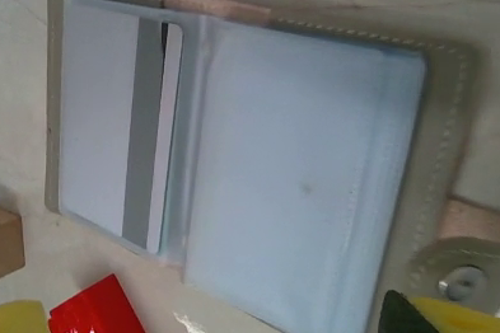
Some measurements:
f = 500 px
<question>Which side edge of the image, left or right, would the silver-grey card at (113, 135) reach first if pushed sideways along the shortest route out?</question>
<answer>left</answer>
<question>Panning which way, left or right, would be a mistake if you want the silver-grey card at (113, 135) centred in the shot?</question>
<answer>right</answer>
